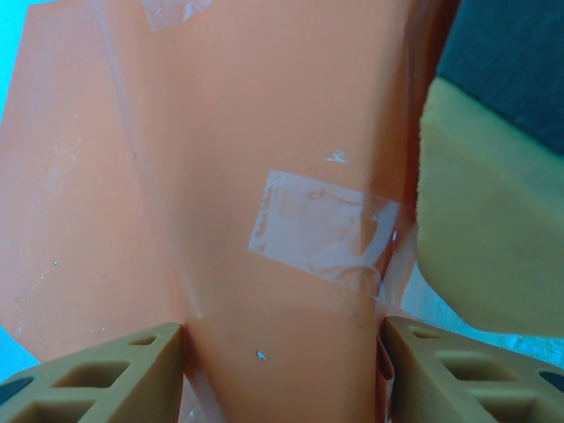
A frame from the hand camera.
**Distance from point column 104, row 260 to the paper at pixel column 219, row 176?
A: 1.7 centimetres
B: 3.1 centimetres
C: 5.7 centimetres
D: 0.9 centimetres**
C

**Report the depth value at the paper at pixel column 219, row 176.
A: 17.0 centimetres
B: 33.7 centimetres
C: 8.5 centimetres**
C

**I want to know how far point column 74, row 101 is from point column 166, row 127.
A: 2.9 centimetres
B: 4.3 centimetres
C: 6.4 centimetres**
C

